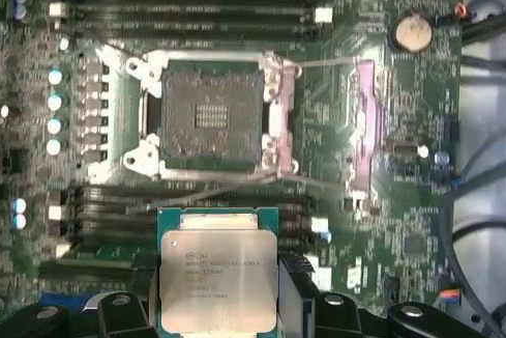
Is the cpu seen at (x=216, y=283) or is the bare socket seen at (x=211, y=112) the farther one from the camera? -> I'd go with the bare socket.
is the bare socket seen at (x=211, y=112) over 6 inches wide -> no
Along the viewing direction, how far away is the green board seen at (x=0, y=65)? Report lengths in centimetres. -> The camera is 25.0 centimetres from the green board seen at (x=0, y=65).
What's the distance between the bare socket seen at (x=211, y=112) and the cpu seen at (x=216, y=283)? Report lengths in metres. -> It comes to 0.114 metres.
